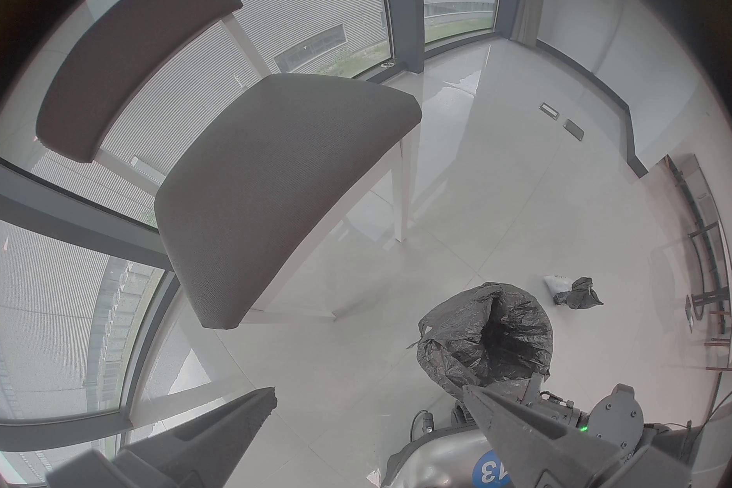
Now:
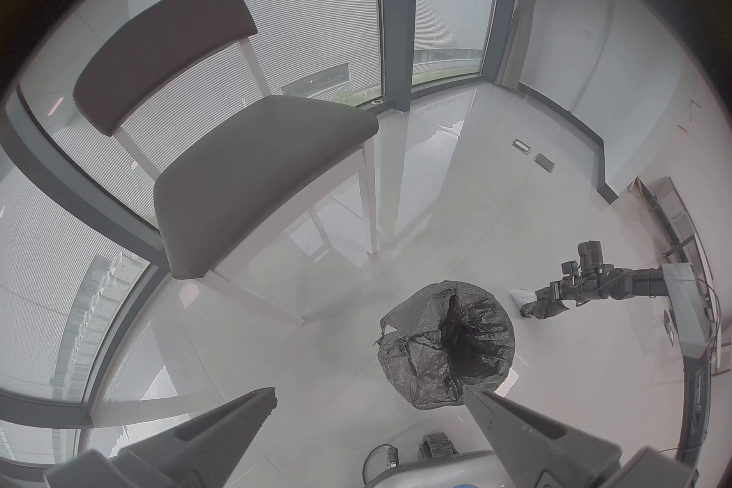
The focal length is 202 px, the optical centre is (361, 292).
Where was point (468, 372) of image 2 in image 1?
[504, 370]
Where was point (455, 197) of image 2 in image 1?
[486, 171]
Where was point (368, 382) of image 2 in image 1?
[403, 374]
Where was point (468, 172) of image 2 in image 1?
[496, 142]
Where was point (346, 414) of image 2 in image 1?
[383, 405]
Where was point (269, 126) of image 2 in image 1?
[279, 120]
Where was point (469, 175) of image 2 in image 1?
[498, 145]
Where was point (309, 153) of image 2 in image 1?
[341, 160]
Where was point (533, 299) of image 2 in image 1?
[568, 288]
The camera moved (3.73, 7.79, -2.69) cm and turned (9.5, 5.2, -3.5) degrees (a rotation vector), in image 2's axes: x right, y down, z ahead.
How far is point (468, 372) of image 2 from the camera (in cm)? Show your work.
Same point in image 1: (504, 370)
Lens distortion: too large to triangulate
Depth ≈ 37.6 cm
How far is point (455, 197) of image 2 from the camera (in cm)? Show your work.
Same point in image 1: (486, 171)
Lens distortion: too large to triangulate
Depth ≈ 73.0 cm
